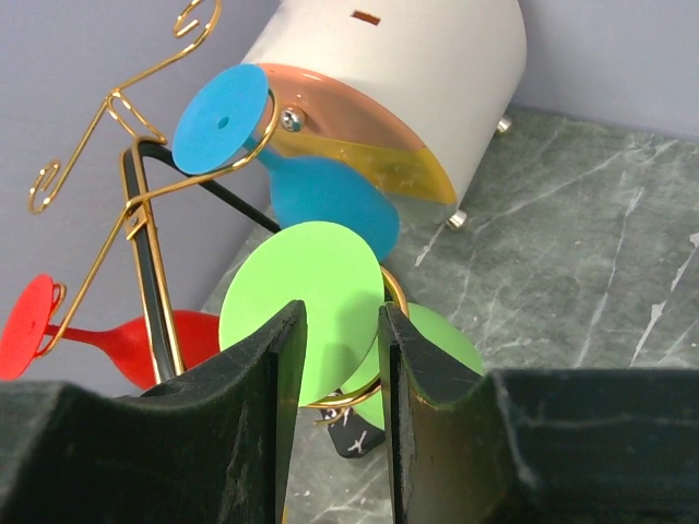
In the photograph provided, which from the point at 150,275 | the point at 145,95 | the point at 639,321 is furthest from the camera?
the point at 145,95

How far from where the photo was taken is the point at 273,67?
321 millimetres

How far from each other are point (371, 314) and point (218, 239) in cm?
55.6

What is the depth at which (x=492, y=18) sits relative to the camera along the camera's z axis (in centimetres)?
34.5

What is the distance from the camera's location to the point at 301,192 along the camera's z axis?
11.73 inches

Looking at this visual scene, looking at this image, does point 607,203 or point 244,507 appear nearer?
point 244,507

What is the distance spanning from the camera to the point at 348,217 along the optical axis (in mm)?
312

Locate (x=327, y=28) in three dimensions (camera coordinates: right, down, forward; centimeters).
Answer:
(-2.3, -16.9, 31.4)

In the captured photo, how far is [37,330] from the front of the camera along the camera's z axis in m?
0.281

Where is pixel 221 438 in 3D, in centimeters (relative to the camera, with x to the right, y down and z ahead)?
(-2.2, 2.8, 6.7)

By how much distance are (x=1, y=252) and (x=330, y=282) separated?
49.9 cm

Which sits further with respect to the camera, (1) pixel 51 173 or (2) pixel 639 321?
(1) pixel 51 173

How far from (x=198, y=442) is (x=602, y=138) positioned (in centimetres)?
49.1

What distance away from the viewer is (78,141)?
0.489 m

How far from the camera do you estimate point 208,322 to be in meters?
0.370

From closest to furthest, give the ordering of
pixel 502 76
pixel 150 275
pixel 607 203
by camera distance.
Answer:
1. pixel 150 275
2. pixel 502 76
3. pixel 607 203

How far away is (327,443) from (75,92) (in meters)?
0.475

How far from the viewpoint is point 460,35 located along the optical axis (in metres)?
0.330

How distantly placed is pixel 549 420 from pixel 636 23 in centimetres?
40.7

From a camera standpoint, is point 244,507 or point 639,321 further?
point 639,321

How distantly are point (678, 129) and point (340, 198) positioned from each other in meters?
0.338

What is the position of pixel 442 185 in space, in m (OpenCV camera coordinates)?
(0.071, -0.062, 0.360)

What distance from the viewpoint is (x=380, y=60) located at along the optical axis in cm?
30.4
